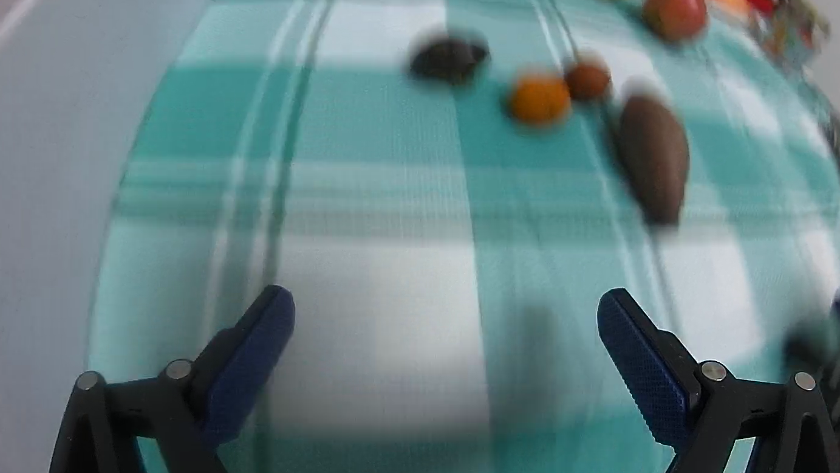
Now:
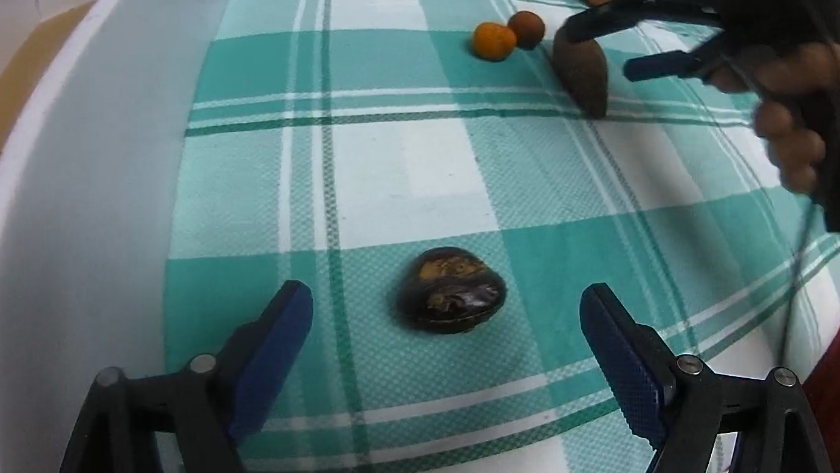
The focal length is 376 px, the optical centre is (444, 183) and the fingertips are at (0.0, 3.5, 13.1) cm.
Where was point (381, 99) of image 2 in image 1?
[360, 182]
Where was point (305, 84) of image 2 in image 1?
[262, 145]
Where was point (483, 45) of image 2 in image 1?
[526, 107]
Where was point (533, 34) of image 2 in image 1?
[593, 84]
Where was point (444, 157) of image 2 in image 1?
[434, 296]
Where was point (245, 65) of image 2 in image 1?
[196, 107]
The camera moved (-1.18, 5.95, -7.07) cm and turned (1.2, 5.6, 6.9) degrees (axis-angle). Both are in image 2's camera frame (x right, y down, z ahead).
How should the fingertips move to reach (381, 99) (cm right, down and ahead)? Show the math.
In image 1: (360, 182)
Lens distortion: small
Without the rotation = (360, 182) rotated by (-1.2, -5.6, -6.9) degrees = (321, 203)
Parallax in y = 203 - 99 = 104 px
Pixels from centre = 203 - 183 = 20 px
Depth = (focal length * move down - pixels from centre * move ahead) / parallax = (376 * 5.95 - 20 * (-7.07)) / 104 = (2237.2 - (-141.4)) / 104 = 2378.6 / 104 = 22.9 cm
Right of the camera ~ -4.0 cm
Down from the camera ~ -5.3 cm
From the fingertips = (right, down, depth) - fingertips = (-4.0, -5.3, 22.9) - (0.0, 3.5, 13.1) = (-4.0, -8.8, 9.8) cm
Between the fingers? no
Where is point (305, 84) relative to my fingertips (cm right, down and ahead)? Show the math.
In image 1: (262, 145)
Lens distortion: small
Without the rotation = (262, 145) rotated by (-1.2, -5.6, -6.9) degrees = (212, 177)
Parallax in x = 212 - 305 = -93 px
Pixels from centre = 212 - 444 = -232 px
Depth = (focal length * move right - pixels from centre * move ahead) / parallax = (376 * (-1.18) - (-232) * (-7.07)) / (-93) = (-443.68 - 1640.24) / (-93) = -2083.92 / (-93) = 22.4 cm
Right of the camera ~ -8.9 cm
Down from the camera ~ -6.4 cm
From the fingertips = (right, down, depth) - fingertips = (-8.9, -6.4, 22.4) - (0.0, 3.5, 13.1) = (-8.9, -9.9, 9.3) cm
Between the fingers? no
